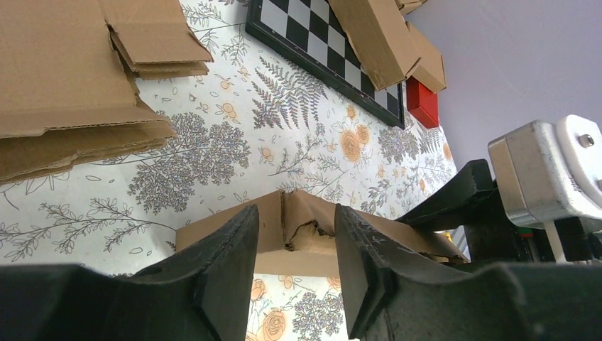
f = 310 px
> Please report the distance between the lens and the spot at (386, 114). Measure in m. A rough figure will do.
0.49 meters
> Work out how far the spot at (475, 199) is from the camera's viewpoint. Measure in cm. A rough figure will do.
19 centimeters
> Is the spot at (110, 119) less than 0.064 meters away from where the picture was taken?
No
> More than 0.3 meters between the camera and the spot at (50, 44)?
No
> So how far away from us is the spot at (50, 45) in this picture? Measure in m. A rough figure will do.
0.19 meters
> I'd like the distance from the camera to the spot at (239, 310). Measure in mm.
97 millimeters
